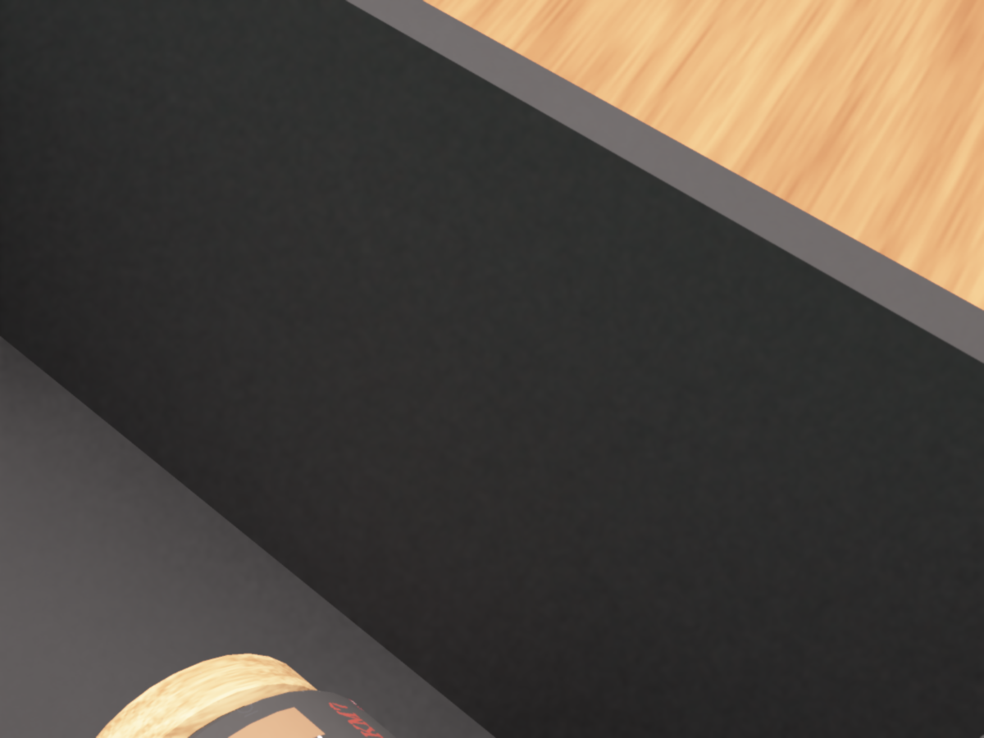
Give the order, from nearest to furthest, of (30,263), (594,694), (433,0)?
1. (594,694)
2. (30,263)
3. (433,0)

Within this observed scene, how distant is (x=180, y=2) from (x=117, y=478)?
148mm

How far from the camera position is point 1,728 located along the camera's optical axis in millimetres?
556

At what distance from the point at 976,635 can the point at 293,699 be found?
5.13 inches

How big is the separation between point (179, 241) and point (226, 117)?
4.9 cm

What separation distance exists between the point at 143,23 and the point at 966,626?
232 millimetres

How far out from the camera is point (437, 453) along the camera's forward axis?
20.39 inches

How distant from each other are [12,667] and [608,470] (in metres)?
0.17

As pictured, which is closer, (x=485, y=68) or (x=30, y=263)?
(x=485, y=68)

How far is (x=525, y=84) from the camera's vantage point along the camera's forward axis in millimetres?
447

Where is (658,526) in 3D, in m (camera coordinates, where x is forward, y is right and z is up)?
(0.465, 0.031, -0.029)

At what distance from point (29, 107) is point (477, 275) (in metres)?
0.17

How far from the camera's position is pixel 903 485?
1.330 ft

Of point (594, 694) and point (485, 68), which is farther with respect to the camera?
point (594, 694)

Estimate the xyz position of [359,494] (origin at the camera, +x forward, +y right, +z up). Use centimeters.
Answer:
(55.2, -2.9, -2.8)

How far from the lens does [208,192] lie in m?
0.55

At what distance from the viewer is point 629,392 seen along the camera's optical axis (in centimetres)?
45.5

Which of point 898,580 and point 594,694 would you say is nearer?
point 898,580

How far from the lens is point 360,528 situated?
1.833 ft

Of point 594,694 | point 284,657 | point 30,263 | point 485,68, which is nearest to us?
point 485,68

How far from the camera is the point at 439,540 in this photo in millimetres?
533

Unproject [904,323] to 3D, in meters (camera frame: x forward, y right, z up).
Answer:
(0.389, 0.064, 0.007)

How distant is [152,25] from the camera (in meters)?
0.54
